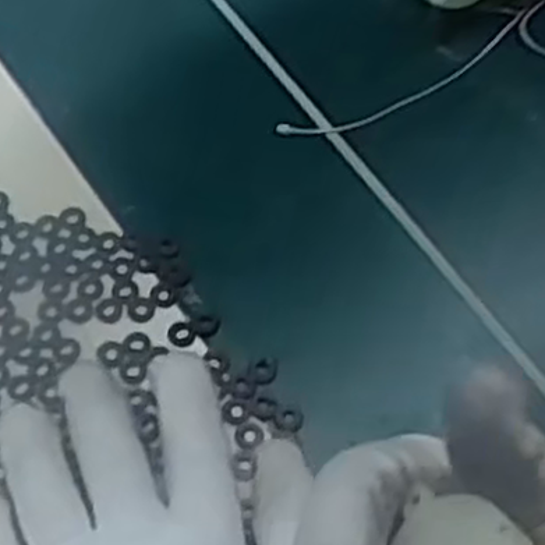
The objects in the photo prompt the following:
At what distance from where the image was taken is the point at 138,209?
42.8 cm

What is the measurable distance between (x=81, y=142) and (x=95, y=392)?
0.118 m

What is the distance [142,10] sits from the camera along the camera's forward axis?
0.478m

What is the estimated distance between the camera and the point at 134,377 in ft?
1.277

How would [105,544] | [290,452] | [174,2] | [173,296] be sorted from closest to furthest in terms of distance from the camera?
[105,544], [290,452], [173,296], [174,2]

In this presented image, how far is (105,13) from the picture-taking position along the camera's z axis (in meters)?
0.476

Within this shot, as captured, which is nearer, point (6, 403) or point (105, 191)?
point (6, 403)

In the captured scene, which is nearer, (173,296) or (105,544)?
(105,544)

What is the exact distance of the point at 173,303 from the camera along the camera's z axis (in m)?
0.405

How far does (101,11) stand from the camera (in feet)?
1.568

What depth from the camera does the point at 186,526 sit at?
33.9 centimetres

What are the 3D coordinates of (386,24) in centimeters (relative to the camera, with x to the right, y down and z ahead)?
(5.1, -11.0, 47.6)

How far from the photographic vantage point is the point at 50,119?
17.23 inches

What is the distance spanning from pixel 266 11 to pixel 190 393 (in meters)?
0.188

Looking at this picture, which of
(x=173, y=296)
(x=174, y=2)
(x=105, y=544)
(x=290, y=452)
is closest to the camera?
(x=105, y=544)

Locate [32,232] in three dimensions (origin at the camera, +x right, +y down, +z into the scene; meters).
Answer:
(-0.096, -0.016, 0.417)

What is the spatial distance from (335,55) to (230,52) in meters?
0.046

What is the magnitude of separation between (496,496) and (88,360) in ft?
0.639

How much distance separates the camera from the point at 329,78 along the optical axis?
455mm

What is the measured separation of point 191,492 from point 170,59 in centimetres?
20.5

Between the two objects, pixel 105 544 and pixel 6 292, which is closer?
pixel 105 544

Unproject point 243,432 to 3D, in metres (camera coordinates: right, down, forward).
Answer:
(-0.011, 0.058, 0.381)

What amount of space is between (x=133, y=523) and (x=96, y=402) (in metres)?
0.049
